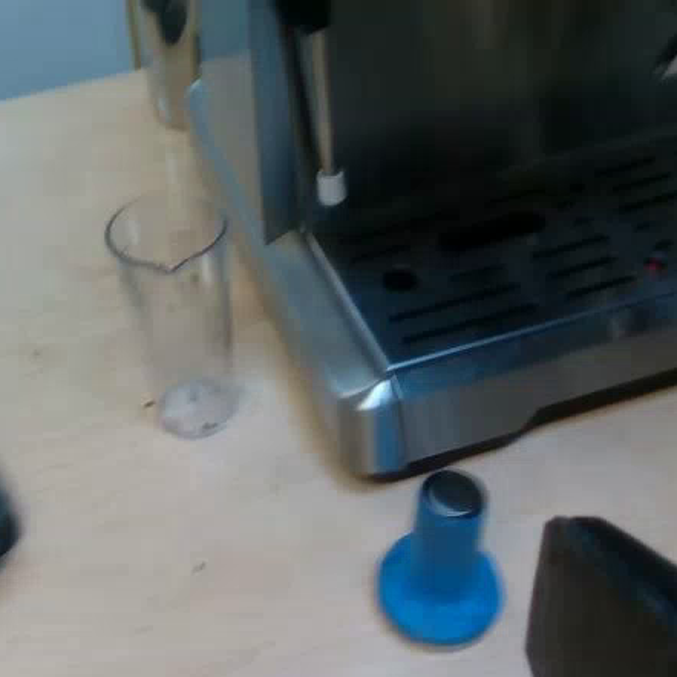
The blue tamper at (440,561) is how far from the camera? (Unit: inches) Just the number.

13.8

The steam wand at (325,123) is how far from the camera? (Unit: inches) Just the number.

16.9

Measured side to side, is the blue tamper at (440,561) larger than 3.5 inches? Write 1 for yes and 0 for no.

0

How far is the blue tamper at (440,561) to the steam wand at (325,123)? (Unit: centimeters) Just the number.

20.7

